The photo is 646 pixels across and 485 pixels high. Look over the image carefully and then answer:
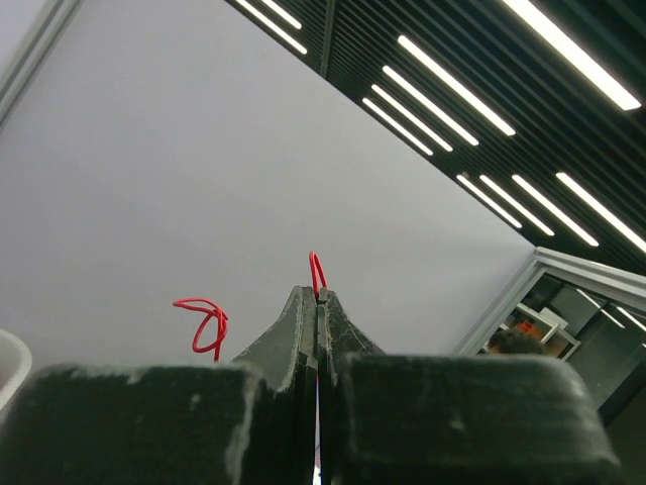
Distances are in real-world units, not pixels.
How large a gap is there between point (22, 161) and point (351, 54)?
3770 millimetres

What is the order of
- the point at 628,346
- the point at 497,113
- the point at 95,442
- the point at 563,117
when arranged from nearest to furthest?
the point at 95,442 < the point at 563,117 < the point at 497,113 < the point at 628,346

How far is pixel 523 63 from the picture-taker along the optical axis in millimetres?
2272

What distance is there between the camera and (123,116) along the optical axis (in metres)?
0.743

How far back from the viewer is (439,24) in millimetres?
2517

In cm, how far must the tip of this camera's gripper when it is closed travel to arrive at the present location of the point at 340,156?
65.1

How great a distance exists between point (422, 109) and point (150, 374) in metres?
4.456

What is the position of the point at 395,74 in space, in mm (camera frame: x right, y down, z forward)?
(673, -1608, 3728)

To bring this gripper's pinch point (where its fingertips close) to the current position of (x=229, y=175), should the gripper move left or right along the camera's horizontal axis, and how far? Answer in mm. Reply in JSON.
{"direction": "left", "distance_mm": 180}

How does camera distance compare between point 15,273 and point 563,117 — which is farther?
point 563,117

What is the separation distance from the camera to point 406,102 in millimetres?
4164

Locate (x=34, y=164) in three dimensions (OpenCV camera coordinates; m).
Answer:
(-0.556, -0.155, 0.753)

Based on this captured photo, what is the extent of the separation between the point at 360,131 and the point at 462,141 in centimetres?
382.0

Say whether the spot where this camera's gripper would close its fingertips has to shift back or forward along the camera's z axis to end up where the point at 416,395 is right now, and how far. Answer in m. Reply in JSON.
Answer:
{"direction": "back", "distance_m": 0.117}

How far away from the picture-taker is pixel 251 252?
2.620 feet

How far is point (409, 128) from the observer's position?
4.386 m

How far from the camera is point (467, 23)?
7.892 feet

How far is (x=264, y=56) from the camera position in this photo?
732 millimetres

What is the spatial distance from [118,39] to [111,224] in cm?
34.4

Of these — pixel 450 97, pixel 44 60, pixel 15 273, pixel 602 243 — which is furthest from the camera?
pixel 602 243

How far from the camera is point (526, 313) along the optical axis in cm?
575.7

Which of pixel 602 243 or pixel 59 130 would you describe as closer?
pixel 59 130

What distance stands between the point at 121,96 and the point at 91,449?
33.28 inches

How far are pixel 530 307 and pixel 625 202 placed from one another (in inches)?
125.60

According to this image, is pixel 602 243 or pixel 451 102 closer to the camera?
pixel 451 102

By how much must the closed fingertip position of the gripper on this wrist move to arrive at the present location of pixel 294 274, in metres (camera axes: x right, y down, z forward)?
(-0.057, 0.042, 0.660)

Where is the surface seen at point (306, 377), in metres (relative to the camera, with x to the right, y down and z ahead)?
(-0.003, 0.024, 0.073)
